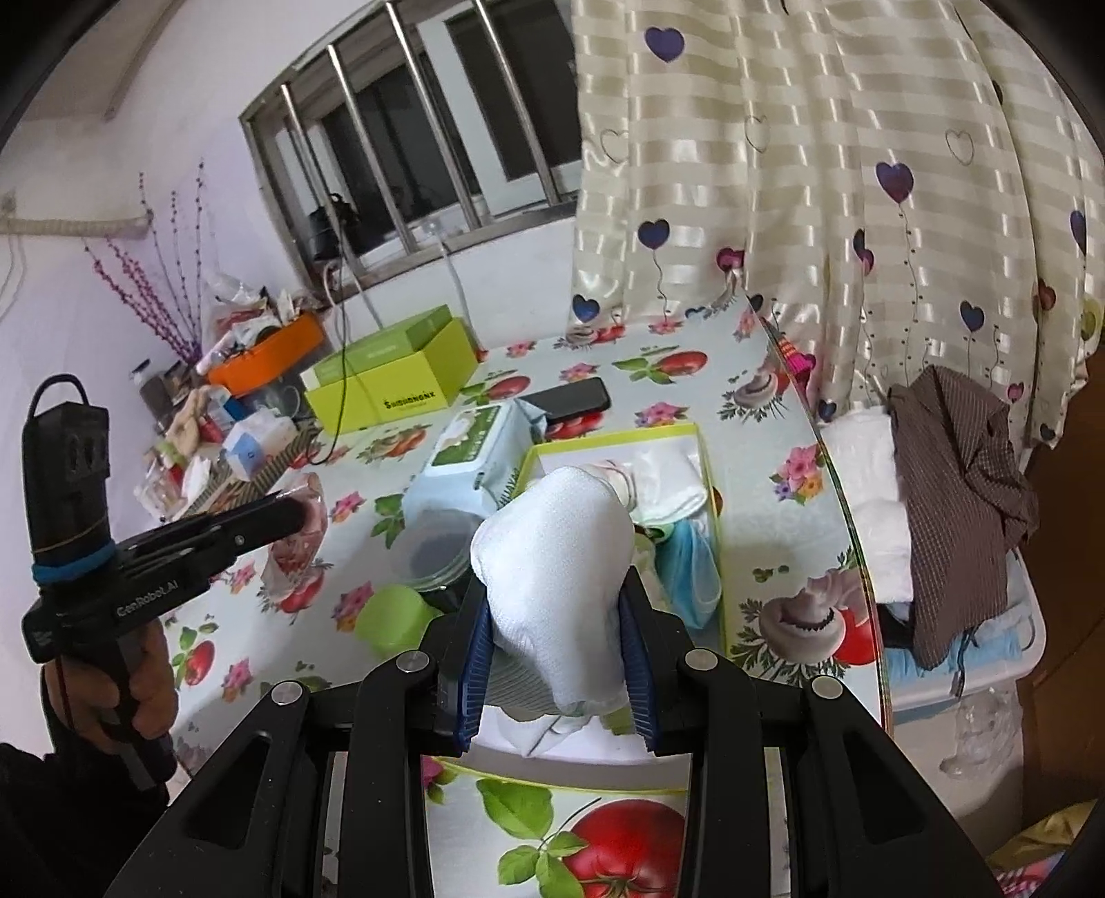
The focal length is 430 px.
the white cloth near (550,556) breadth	3.4 cm
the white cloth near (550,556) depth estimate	10.2 cm
